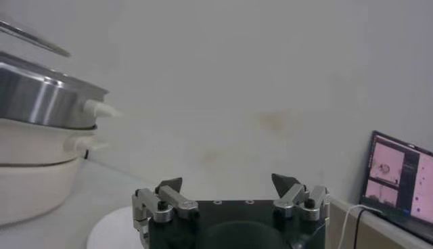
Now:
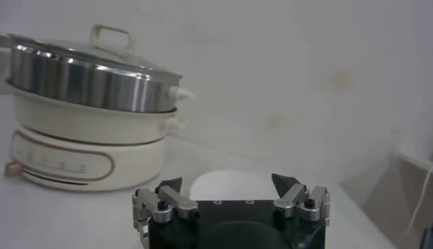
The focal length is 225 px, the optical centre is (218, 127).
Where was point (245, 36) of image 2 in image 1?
[190, 67]
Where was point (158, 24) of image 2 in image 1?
[99, 41]
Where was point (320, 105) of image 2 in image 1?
[256, 143]
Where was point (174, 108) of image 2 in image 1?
[94, 126]
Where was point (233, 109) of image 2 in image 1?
[171, 139]
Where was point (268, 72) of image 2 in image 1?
[210, 105]
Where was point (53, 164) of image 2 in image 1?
out of view
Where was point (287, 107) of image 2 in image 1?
[225, 142]
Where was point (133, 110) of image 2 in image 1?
[31, 121]
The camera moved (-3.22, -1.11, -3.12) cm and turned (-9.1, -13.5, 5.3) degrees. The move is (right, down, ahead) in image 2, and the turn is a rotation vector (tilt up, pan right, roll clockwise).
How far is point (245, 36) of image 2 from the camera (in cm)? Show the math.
In image 1: (190, 67)
Lens distortion: small
Without the rotation = (190, 67) rotated by (9.1, 13.5, -5.3) degrees = (236, 28)
Shift in x = 236 - 245 = -9 px, too small to triangulate
Depth ≈ 70.0 cm
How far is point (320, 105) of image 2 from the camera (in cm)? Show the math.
In image 1: (256, 143)
Lens distortion: small
Without the rotation = (256, 143) rotated by (9.1, 13.5, -5.3) degrees = (314, 100)
Shift in x = 314 - 320 = -6 px, too small to triangulate
Depth ≈ 69.9 cm
